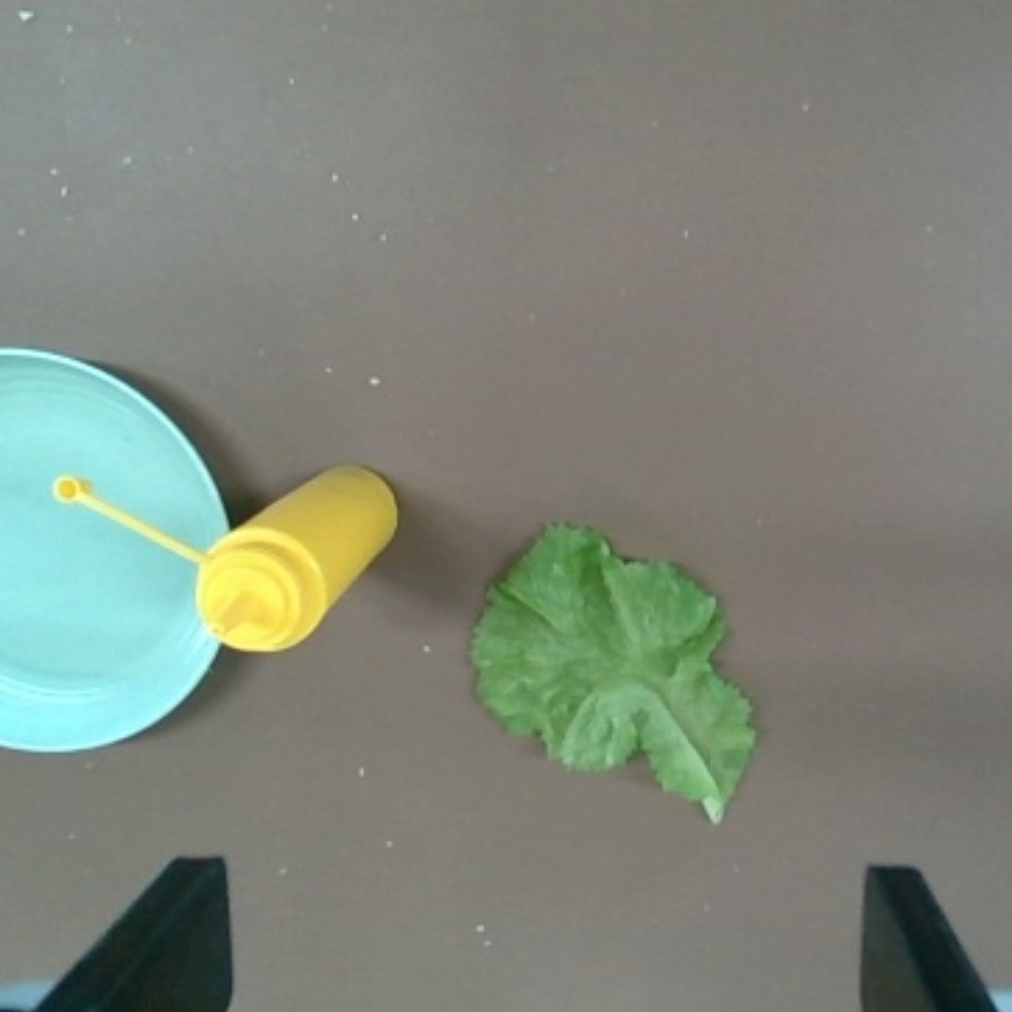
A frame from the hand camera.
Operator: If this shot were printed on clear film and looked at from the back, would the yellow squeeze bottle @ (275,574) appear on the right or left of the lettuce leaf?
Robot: right
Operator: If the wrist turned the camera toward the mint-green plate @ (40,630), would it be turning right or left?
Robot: left
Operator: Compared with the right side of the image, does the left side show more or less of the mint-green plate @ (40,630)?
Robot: more
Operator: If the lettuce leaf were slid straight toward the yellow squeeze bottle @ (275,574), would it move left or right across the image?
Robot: left
